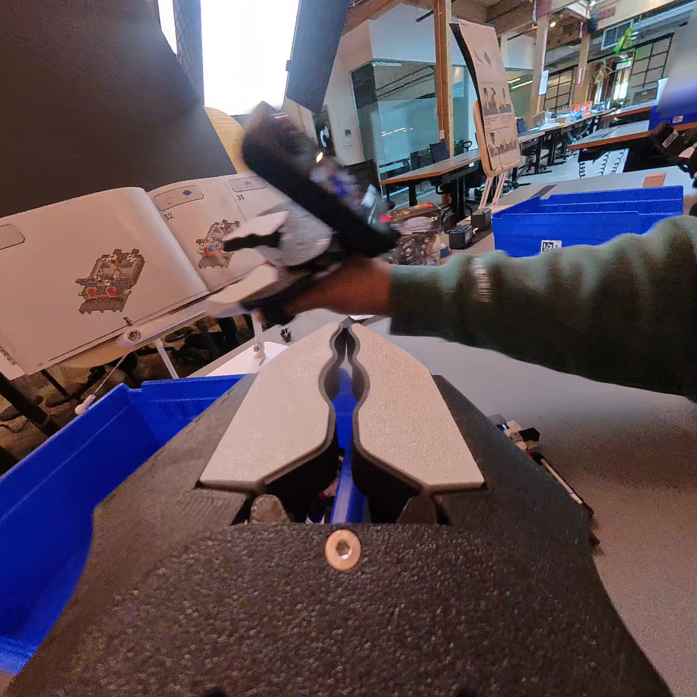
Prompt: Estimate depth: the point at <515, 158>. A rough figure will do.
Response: Depth: 112 centimeters.

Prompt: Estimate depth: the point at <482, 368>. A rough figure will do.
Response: Depth: 39 centimeters.

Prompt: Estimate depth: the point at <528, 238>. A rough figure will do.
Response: Depth: 67 centimeters.

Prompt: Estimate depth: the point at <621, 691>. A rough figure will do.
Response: Depth: 4 centimeters.

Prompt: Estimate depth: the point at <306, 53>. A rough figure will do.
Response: Depth: 49 centimeters.

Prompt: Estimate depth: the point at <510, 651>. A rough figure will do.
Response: Depth: 4 centimeters.

